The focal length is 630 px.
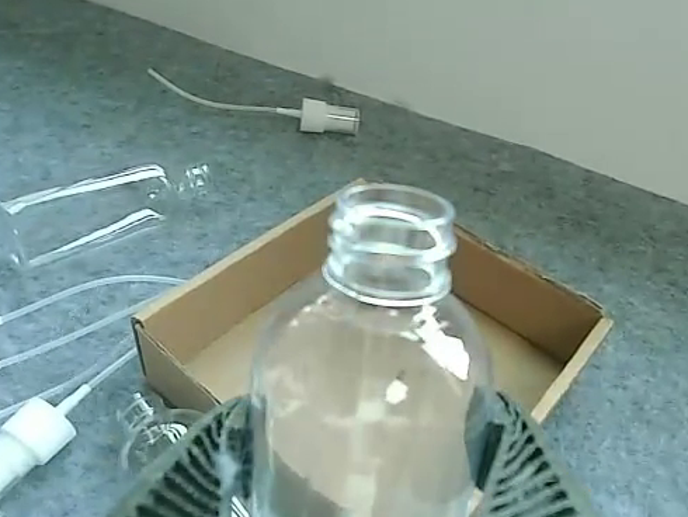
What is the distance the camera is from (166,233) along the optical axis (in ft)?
1.203

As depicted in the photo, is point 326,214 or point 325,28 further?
point 325,28

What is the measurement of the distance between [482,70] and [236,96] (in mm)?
183

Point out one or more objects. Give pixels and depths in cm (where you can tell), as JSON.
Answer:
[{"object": "box", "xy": [555, 318], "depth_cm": 30.6}, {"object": "upright clear bottle", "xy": [375, 398]}]

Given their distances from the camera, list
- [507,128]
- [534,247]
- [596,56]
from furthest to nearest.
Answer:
1. [507,128]
2. [596,56]
3. [534,247]

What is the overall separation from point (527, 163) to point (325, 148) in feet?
0.481

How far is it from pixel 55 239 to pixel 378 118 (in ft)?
0.801

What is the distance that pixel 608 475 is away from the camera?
27.3cm

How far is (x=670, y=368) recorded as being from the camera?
32.3 cm

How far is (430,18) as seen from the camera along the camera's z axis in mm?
456

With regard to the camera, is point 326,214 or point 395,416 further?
point 326,214

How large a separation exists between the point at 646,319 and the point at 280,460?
298 mm

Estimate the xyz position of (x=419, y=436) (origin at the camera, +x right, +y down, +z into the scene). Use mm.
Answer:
(13, 31, 107)

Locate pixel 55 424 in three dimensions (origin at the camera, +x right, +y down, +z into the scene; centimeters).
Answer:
(-11.4, 6.6, 25.5)

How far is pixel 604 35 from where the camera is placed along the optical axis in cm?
40.9

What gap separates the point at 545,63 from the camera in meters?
0.436

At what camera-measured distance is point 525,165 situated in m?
0.455

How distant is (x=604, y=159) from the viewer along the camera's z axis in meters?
0.451
